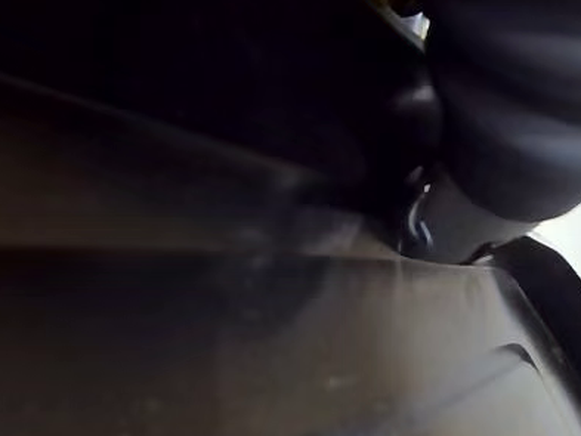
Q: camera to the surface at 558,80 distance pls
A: 3.0 in
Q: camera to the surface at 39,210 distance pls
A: 3.2 in
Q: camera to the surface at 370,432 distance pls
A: 4.2 in
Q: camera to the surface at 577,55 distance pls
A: 2.8 in
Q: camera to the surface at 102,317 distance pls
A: 3.1 in
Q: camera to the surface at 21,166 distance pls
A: 3.3 in
